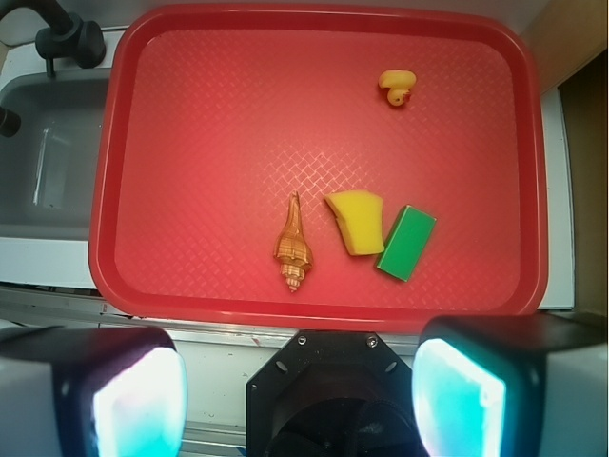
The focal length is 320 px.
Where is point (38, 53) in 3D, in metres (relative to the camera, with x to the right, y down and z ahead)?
(-0.266, -0.190, 0.300)

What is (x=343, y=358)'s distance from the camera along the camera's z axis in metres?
0.26

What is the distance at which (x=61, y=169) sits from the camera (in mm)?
318

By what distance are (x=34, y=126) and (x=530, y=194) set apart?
0.51 m

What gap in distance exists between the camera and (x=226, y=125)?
298 millimetres

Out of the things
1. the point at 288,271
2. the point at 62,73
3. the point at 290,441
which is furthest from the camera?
the point at 62,73

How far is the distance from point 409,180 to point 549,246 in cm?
14.9

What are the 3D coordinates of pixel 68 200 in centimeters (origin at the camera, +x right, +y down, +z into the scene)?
(-23.0, -3.4, 31.4)

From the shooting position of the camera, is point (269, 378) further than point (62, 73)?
No

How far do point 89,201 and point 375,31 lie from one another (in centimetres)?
33.4

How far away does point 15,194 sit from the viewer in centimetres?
31.6

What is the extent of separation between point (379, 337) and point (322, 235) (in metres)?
0.10

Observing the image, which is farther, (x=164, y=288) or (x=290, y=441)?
(x=164, y=288)

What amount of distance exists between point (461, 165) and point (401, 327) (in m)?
0.16

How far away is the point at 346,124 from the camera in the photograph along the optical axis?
11.53 inches

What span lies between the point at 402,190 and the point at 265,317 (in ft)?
0.55

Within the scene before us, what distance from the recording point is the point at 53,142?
0.32 meters

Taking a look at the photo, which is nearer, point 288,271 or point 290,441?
point 290,441

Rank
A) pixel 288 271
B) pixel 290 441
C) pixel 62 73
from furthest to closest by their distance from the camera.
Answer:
pixel 62 73
pixel 288 271
pixel 290 441

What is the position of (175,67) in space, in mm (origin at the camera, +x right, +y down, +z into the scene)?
(-114, -167, 307)

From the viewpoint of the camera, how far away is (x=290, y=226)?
274mm

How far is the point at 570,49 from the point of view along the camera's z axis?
0.771ft

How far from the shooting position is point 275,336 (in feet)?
0.92
